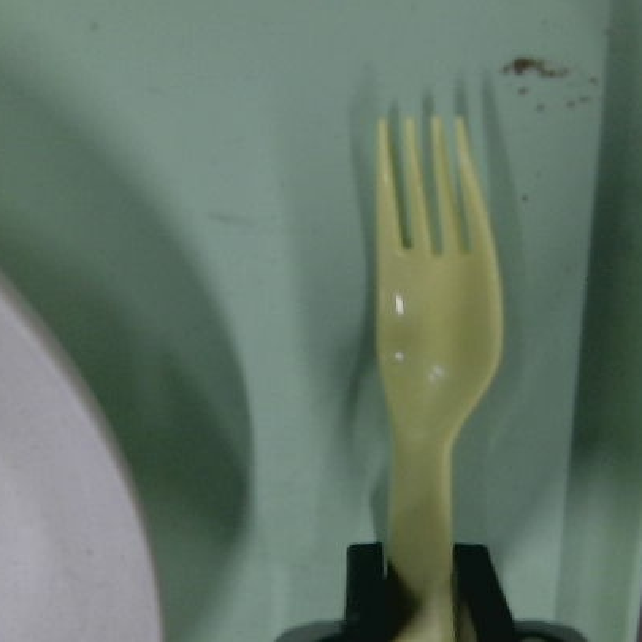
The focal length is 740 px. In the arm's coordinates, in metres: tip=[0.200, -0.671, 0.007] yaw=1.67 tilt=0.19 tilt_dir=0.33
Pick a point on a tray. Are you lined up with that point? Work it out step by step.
Tray: at (140, 121)
Where the gripper would land: (418, 593)
Offset right in the picture ≈ -0.049 m
Offset up in the picture ≈ 0.100 m
Picture right, in the arm's axes = (cos(yaw), sin(yaw)) = (cos(1.67), sin(1.67)) = (-0.099, 0.995)
Picture up, in the arm's axes = (-sin(yaw), cos(yaw)) = (-0.995, -0.099)
Move = offset right * picture right + offset up * picture up = -0.049 * (-0.099, 0.995) + 0.100 * (-0.995, -0.099) = (-0.095, -0.059) m
Goal = tip + move = (0.200, -0.671) + (-0.095, -0.059) = (0.105, -0.730) m
Length of the move = sqrt((-0.095)^2 + (-0.059)^2) = 0.112 m
Lined up (within 0.02 m)? 0.112 >= 0.02, so no
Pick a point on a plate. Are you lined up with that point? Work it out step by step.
Plate: at (5, 584)
Where the gripper would land: (418, 593)
Offset right in the picture ≈ -0.090 m
Offset up in the picture ≈ 0.005 m
Picture right, in the arm's axes = (cos(yaw), sin(yaw)) = (cos(1.67), sin(1.67)) = (-0.099, 0.995)
Picture up, in the arm's axes = (-sin(yaw), cos(yaw)) = (-0.995, -0.099)
Move = offset right * picture right + offset up * picture up = -0.090 * (-0.099, 0.995) + 0.005 * (-0.995, -0.099) = (0.004, -0.090) m
Goal = tip + move = (0.200, -0.671) + (0.004, -0.090) = (0.204, -0.761) m
Length of the move = sqrt(0.004^2 + (-0.090)^2) = 0.090 m
Lined up (within 0.02 m)? 0.090 >= 0.02, so no
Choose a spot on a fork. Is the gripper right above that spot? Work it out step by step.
Fork: at (439, 279)
Where the gripper would land: (418, 593)
Offset right in the picture ≈ 0.004 m
Offset up in the picture ≈ 0.071 m
Picture right, in the arm's axes = (cos(yaw), sin(yaw)) = (cos(1.67), sin(1.67)) = (-0.099, 0.995)
Picture up, in the arm's axes = (-sin(yaw), cos(yaw)) = (-0.995, -0.099)
Move = offset right * picture right + offset up * picture up = 0.004 * (-0.099, 0.995) + 0.071 * (-0.995, -0.099) = (-0.071, -0.003) m
Goal = tip + move = (0.200, -0.671) + (-0.071, -0.003) = (0.129, -0.674) m
Length of the move = sqrt((-0.071)^2 + (-0.003)^2) = 0.071 m
Lined up (within 0.02 m)? 0.071 >= 0.02, so no
